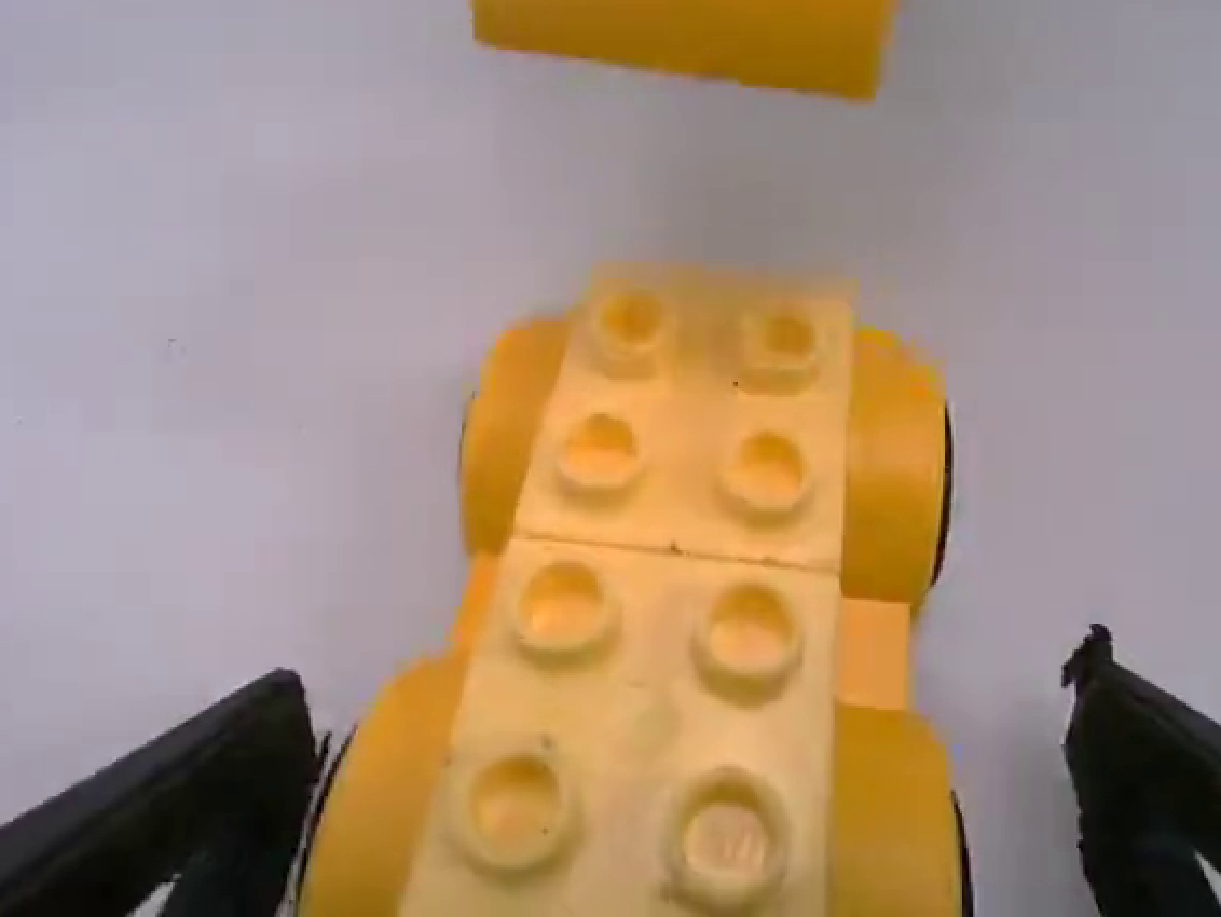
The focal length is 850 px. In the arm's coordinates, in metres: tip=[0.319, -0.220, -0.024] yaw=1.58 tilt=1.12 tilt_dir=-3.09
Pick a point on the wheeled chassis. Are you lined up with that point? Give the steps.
Wheeled chassis: pixel (682, 553)
Where the gripper would land, going straight down: (691, 713)
Error right in the picture ≈ 0.001 m
Error up in the picture ≈ 0.007 m
Picture right, in the arm's axes = (cos(yaw), sin(yaw)) = (cos(1.58), sin(1.58)) = (-0.009, 1.000)
Picture up, in the arm's axes = (-sin(yaw), cos(yaw)) = (-1.000, -0.009)
Move = error right · picture right + error up · picture up = 0.001 · (-0.009, 1.000) + 0.007 · (-1.000, -0.009) = (-0.007, 0.001) m
Goal = tip + move = (0.319, -0.220) + (-0.007, 0.001) = (0.312, -0.219) m
Distance to move = √((-0.007)² + 0.001²) = 0.007 m
Lined up (within 0.02 m)? 0.007 < 0.02, so yes
